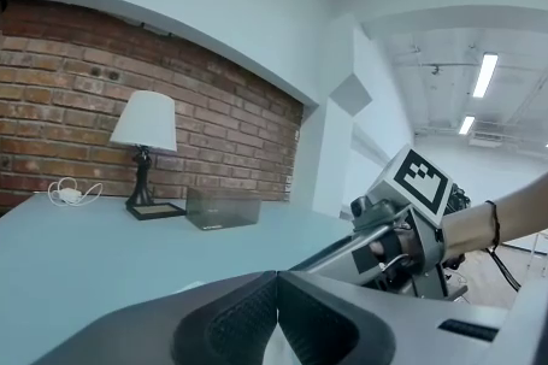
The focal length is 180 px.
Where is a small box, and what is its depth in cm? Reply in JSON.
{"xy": [212, 210], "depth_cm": 46.1}
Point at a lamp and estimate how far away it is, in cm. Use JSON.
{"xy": [145, 125], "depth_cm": 43.8}
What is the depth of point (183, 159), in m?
0.717
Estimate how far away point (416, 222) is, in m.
0.125
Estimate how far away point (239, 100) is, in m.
0.862
